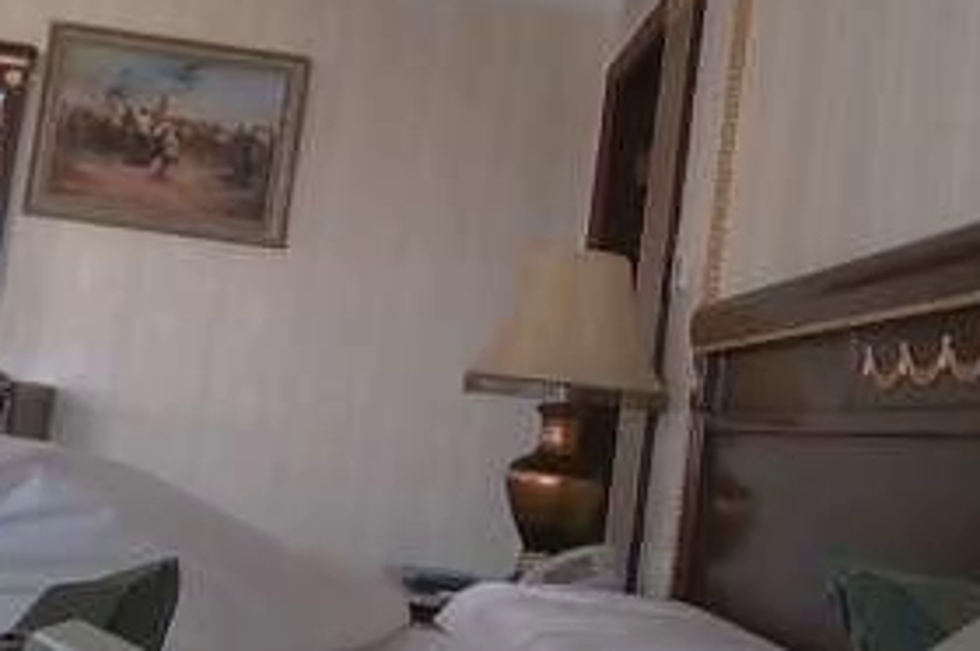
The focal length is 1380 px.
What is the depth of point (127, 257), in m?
4.140
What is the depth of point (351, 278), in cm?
417.9
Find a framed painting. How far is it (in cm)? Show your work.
Location: (166, 138)
Opposite edges: (40, 117), (297, 152)
Size in the image = √((297 - 40)² + (152 - 117)²) = 259 px
Real size ≈ 78.3 cm
Distance from the camera = focal length × real size / size in the image = 1380 × 78.3 / 259 = 417.2 cm
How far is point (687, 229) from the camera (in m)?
2.981
